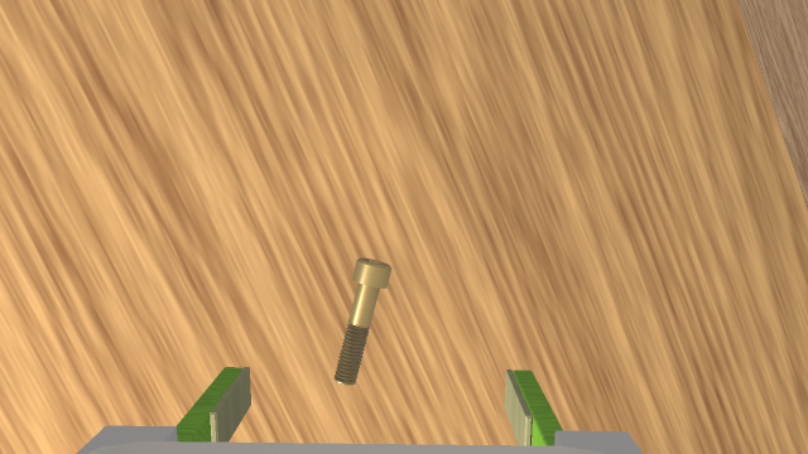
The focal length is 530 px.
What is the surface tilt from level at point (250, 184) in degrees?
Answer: 0
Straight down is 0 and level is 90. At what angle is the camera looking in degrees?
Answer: 8
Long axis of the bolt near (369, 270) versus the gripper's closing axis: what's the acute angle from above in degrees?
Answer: 76
